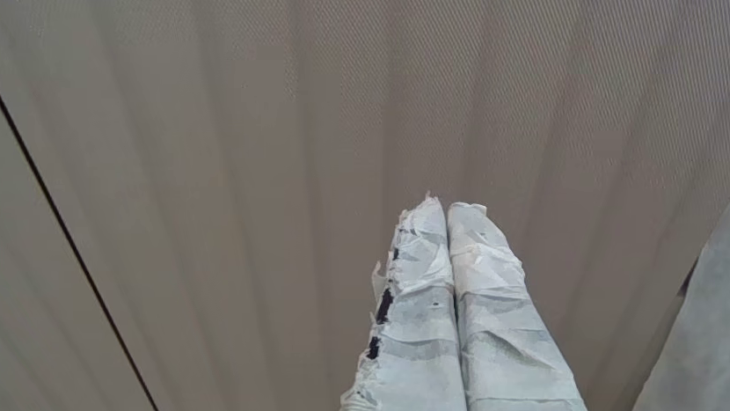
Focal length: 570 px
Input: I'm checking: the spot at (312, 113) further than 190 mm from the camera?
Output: yes
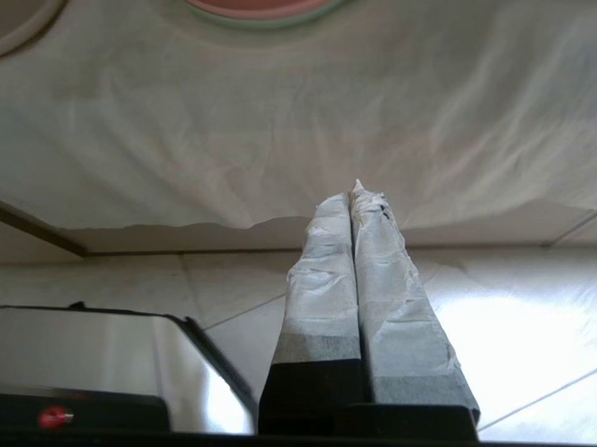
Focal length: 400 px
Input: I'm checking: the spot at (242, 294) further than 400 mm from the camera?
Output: yes
